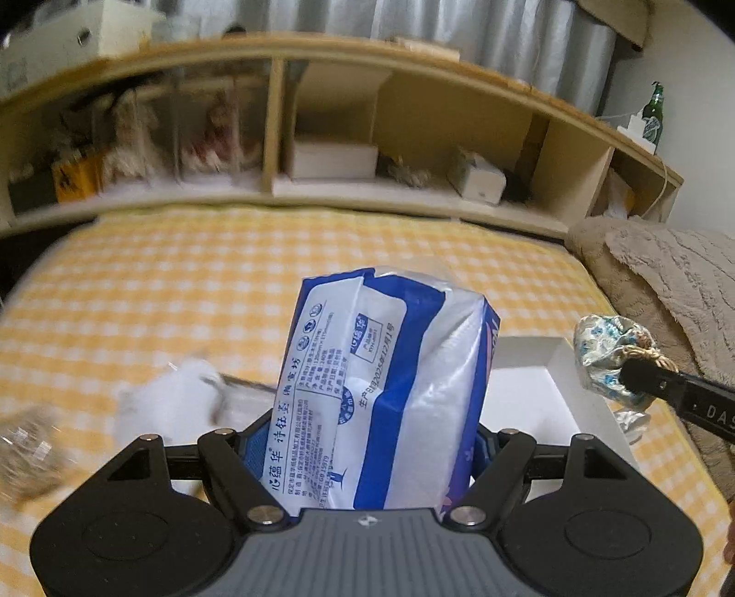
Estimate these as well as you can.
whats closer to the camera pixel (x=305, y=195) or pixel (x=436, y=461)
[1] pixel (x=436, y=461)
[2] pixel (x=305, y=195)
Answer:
[1] pixel (x=436, y=461)
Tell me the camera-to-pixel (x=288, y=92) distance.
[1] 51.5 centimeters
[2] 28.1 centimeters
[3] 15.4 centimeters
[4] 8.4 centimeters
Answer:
[1] 51.5 centimeters
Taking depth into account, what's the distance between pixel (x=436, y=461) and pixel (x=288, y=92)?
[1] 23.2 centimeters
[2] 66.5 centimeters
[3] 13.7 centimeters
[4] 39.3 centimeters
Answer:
[2] 66.5 centimeters
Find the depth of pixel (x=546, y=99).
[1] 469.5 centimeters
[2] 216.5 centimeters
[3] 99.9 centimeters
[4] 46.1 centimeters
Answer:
[4] 46.1 centimeters
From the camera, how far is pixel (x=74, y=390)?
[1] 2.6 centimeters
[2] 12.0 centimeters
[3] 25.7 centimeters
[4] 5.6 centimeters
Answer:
[3] 25.7 centimeters
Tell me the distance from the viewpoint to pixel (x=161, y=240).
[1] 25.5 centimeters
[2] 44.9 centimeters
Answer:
[2] 44.9 centimeters
